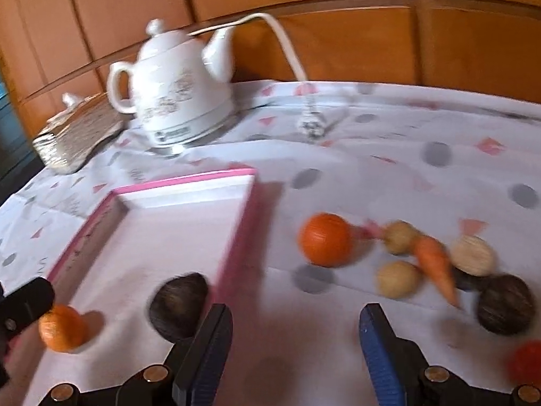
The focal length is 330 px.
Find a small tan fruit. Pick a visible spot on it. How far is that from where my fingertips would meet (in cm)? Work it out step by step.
Where the fingertips would meet: at (297, 313), depth ~ 12.9 cm
Small tan fruit: at (398, 280), depth ~ 19.8 cm
Forward = object depth - fingertip depth = 19.8 - 12.9 = 6.9 cm
Right of the fingertips ~ 6.4 cm
Down from the fingertips ~ 0.0 cm
Distance = sqrt(forward**2 + right**2 + down**2) = sqrt(6.9**2 + 6.4**2 + 0.0**2) = 9.4 cm
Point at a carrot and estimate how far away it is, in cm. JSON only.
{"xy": [433, 261], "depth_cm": 20.8}
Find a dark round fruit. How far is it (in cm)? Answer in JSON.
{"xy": [507, 304], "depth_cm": 16.4}
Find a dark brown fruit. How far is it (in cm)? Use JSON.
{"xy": [176, 306], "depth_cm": 19.6}
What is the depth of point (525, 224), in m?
0.23
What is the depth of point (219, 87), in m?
0.43
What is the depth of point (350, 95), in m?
0.43
